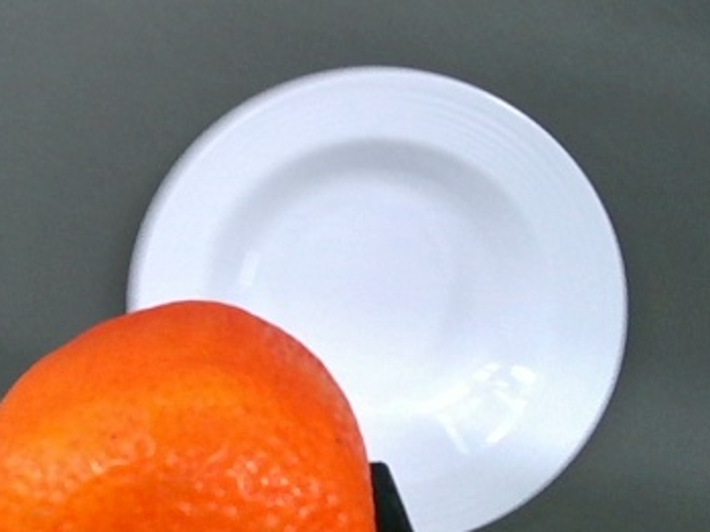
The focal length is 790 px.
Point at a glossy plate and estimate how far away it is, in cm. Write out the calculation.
Position in the image: (386, 212)
Edges: (218, 124), (596, 424)
Size in pixels = sqrt((596 - 218)^2 + (424 - 124)^2) = 483 px
Physical size: about 21.6 cm
Depth = focal length * physical size / size in pixels = 790 * 21.6 / 483 = 35.3 cm
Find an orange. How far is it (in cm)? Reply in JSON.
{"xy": [175, 516], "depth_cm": 10.7}
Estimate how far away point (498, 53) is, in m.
0.37
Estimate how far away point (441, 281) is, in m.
0.37
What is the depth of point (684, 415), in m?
0.38
